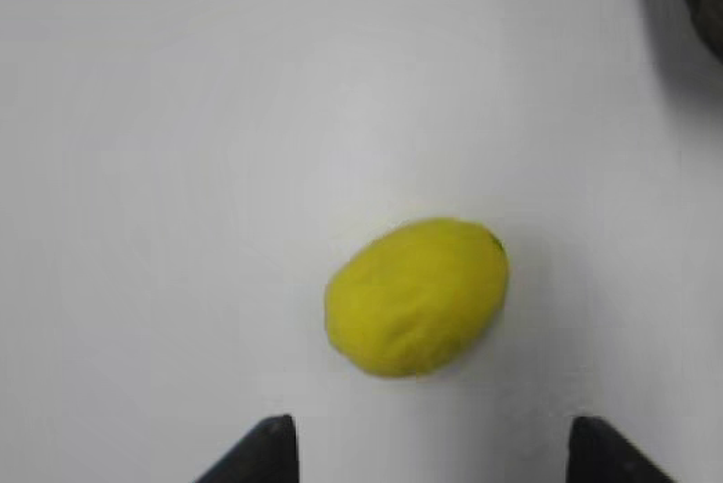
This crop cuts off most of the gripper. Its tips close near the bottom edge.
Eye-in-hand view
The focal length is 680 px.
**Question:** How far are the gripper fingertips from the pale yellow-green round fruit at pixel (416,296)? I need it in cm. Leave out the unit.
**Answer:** 16.3

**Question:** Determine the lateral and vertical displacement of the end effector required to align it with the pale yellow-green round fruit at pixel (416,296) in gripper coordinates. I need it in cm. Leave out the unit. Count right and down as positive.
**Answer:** [-0.5, 3.0]

